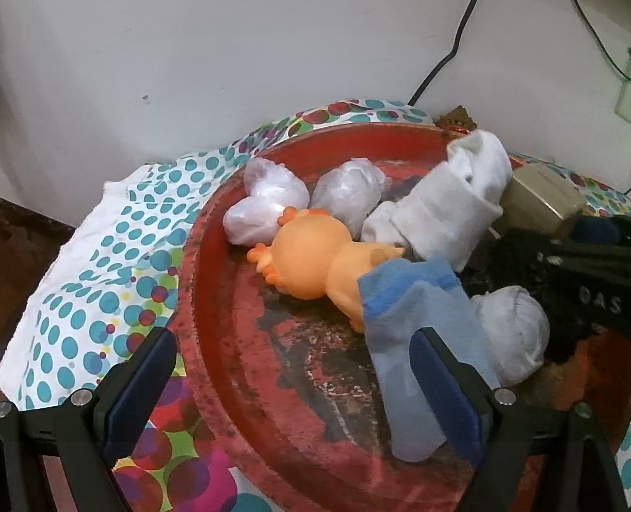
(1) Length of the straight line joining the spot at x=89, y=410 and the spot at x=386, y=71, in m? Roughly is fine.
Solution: approximately 0.42 meters
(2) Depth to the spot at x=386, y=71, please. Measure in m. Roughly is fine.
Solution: approximately 0.34 meters
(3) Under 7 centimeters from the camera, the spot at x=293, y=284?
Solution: no
